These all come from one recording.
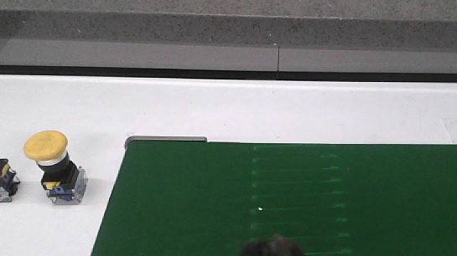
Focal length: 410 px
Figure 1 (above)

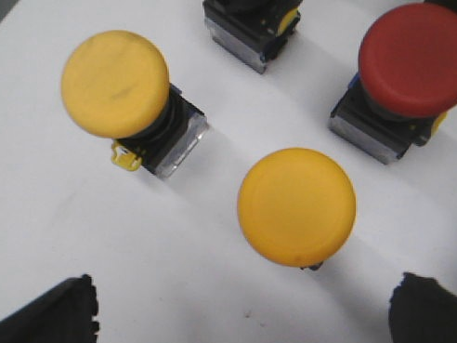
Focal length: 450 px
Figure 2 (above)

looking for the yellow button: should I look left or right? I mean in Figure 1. Left
